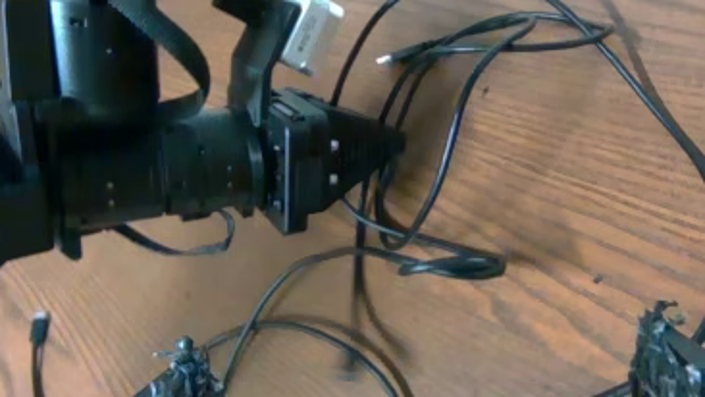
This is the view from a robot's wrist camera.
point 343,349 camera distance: 38.4 cm
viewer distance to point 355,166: 38.7 cm
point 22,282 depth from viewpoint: 64.8 cm
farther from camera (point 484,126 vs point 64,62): point 484,126
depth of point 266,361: 41.7 cm
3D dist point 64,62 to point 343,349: 21.9 cm
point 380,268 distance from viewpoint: 39.6 cm
